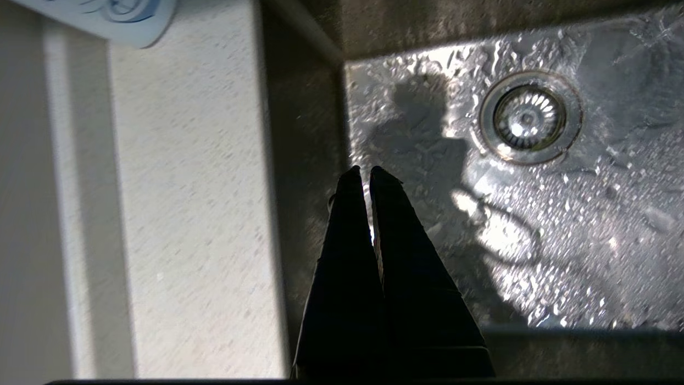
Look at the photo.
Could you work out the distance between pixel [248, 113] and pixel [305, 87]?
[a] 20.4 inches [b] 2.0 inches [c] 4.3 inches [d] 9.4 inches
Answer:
c
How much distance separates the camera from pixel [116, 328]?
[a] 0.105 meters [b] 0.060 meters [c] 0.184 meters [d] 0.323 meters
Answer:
d
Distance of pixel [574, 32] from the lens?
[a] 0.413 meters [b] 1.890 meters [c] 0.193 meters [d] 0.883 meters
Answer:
a
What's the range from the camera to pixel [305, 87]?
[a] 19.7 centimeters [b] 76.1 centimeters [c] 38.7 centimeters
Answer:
c
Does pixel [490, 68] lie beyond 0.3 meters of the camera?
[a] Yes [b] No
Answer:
a
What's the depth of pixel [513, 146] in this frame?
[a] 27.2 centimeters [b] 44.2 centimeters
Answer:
b
